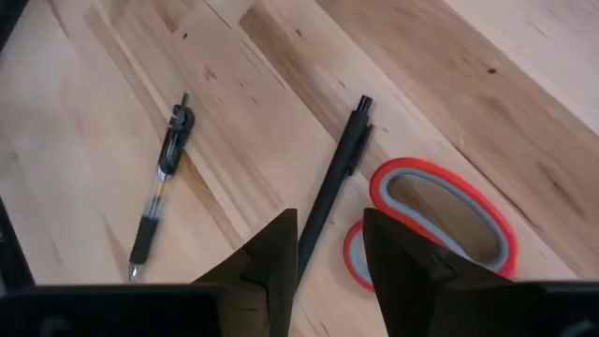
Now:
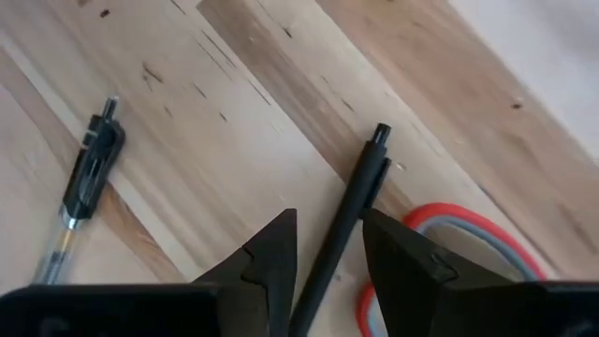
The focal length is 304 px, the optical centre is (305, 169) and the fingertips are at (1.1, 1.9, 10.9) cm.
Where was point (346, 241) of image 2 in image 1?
[336, 193]
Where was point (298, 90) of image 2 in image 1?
[305, 76]
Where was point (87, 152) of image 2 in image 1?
[172, 129]
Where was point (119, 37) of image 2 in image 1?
[192, 50]
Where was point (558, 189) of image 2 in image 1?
[536, 146]
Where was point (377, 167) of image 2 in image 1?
[360, 130]
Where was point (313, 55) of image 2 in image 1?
[316, 48]
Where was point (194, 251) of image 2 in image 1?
[235, 199]
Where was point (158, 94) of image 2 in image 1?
[214, 88]
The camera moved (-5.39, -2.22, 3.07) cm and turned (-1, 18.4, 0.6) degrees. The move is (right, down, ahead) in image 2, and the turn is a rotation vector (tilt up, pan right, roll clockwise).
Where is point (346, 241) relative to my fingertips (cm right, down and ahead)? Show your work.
Same point in image 1: (336, 193)
Lens distortion: small
With the camera's turn undone = (336, 193) rotated by (1, -18.4, -0.6) degrees = (237, 188)
Parallax in x = 237 - 346 = -109 px
Pixels from centre = 237 - 305 = -68 px
Depth = (focal length × move right - pixels from centre × move ahead) / parallax = (304 × (-5.39) - (-68) × 3.07) / (-109) = (-1638.56 - (-208.76)) / (-109) = -1429.8 / (-109) = 13.1 cm
Right of the camera = (x - centre x) × depth / focal length = (346 - 305) × 13.1 / 304 = 1.8 cm
Down from the camera = (y - centre y) × depth / focal length = (241 - 169) × 13.1 / 304 = 3.1 cm
From the fingertips = (right, down, depth) - fingertips = (1.8, 3.1, 13.1) - (1.1, 1.9, 10.9) = (0.7, 1.2, 2.2) cm
Would the fingertips close on that exact spot? no
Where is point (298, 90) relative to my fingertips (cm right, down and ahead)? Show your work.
Same point in image 1: (305, 76)
Lens distortion: small
With the camera's turn undone = (305, 76) rotated by (1, -18.4, -0.6) degrees = (202, 65)
Parallax in x = 202 - 298 = -96 px
Pixels from centre = 202 - 305 = -103 px
Depth = (focal length × move right - pixels from centre × move ahead) / parallax = (304 × (-5.39) - (-103) × 3.07) / (-96) = (-1638.56 - (-316.21)) / (-96) = -1322.35 / (-96) = 13.8 cm
Right of the camera = (x - centre x) × depth / focal length = (298 - 305) × 13.8 / 304 = -0.3 cm
Down from the camera = (y - centre y) × depth / focal length = (90 - 169) × 13.8 / 304 = -3.6 cm
From the fingertips = (right, down, depth) - fingertips = (-0.3, -3.6, 13.8) - (1.1, 1.9, 10.9) = (-1.4, -5.5, 2.9) cm
Would the fingertips close on that exact spot? no
